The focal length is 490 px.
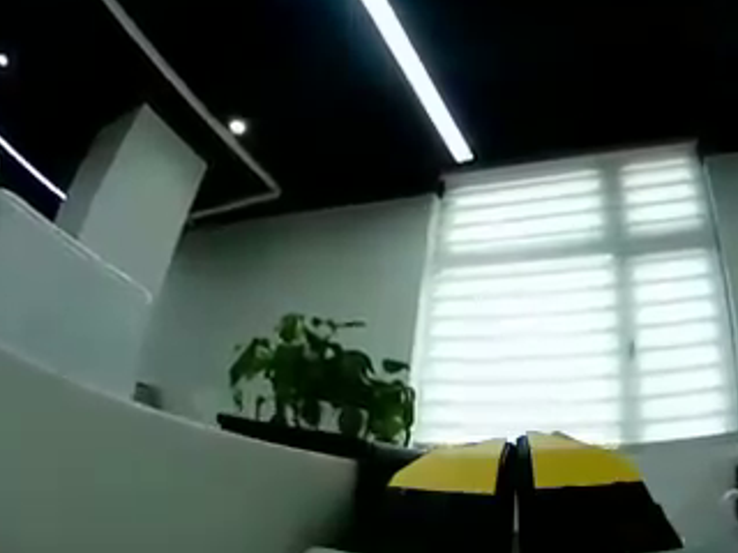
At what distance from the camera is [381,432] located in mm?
1000

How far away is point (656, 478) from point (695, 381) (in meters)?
0.526

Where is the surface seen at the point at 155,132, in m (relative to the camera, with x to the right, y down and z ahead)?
(-1.581, -0.921, 3.169)

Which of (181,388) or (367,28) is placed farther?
(181,388)

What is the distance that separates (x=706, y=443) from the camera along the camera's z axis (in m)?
1.804

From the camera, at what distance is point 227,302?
12.821 ft

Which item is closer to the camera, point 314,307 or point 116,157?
point 116,157

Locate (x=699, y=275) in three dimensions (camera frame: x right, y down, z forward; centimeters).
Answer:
(170.7, 4.3, 214.7)

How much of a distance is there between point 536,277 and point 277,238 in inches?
84.30

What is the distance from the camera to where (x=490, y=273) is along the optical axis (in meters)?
2.888

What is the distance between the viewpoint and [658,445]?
1.940 m

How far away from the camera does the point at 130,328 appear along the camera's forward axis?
92.8 cm

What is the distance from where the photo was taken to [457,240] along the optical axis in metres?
3.122

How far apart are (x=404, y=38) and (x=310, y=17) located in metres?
0.738

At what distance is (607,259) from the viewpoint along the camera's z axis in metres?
2.501

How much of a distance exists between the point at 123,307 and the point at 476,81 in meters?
2.439

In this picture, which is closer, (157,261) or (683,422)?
(683,422)
